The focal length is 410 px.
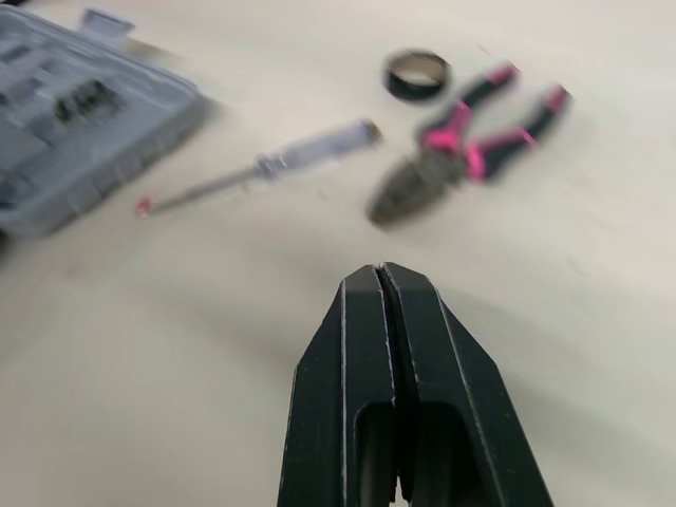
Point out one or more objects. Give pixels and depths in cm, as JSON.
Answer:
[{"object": "pliers", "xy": [465, 152], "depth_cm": 21.4}]

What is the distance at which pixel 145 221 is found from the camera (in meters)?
0.210

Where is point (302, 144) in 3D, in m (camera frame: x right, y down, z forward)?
(-0.022, -0.064, 0.244)

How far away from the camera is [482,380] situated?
0.061 m

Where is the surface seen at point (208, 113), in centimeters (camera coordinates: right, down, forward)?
(-8.3, -8.8, 26.1)

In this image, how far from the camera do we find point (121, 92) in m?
0.264

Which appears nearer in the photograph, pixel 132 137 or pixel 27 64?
pixel 132 137

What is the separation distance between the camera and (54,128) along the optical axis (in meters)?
0.238

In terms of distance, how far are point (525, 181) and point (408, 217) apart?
0.072m

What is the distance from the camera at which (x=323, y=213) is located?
8.33 inches

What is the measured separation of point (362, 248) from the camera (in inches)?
7.80

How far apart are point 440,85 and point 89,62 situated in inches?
9.04

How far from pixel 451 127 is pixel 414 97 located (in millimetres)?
49

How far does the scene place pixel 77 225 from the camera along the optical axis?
209mm

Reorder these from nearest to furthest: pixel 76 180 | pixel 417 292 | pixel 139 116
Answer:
pixel 417 292
pixel 76 180
pixel 139 116

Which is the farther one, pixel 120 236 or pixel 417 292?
pixel 120 236

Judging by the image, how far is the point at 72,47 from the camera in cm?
26.9
